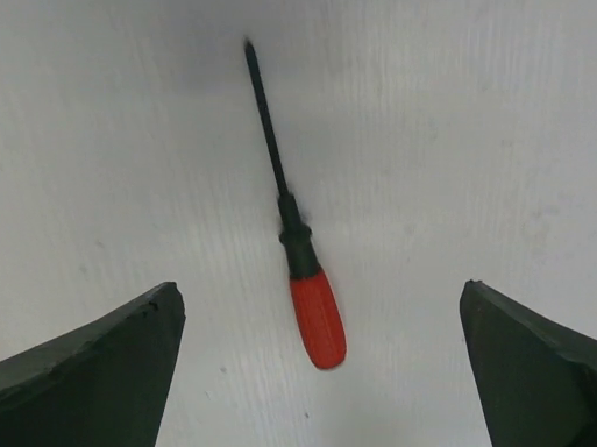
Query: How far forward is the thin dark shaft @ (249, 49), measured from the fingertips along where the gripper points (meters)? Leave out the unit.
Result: 0.115
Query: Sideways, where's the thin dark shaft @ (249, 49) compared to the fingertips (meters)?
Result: 0.032 left
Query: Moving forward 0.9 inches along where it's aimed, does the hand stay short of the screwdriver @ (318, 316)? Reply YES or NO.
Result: YES
